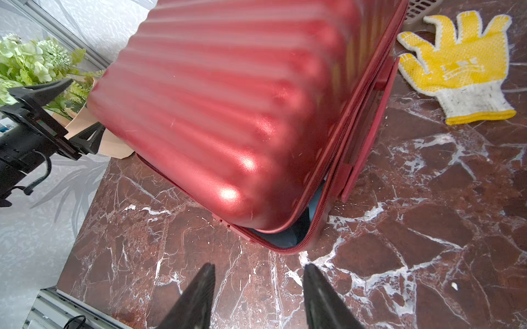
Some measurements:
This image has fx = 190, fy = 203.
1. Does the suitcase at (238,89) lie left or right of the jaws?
left
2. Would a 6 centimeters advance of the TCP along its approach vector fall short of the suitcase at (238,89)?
yep
